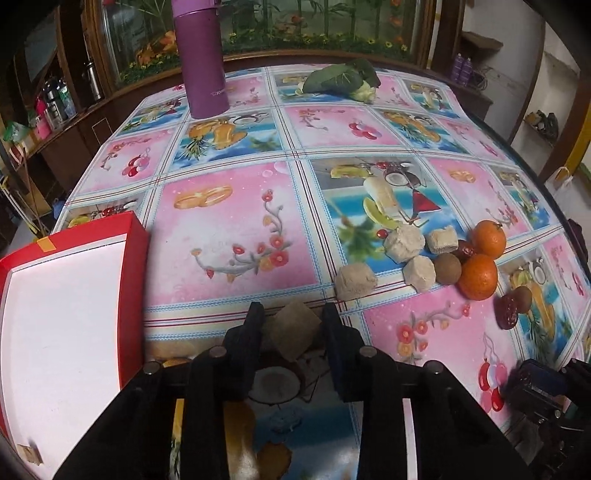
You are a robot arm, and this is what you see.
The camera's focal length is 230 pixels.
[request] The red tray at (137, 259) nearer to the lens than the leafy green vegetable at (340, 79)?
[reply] Yep.
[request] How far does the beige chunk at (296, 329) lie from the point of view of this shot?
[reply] About 105mm.
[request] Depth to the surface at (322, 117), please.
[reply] About 272mm.
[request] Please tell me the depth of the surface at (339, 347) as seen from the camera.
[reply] About 83mm.
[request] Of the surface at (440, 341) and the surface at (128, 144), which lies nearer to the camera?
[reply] The surface at (440, 341).
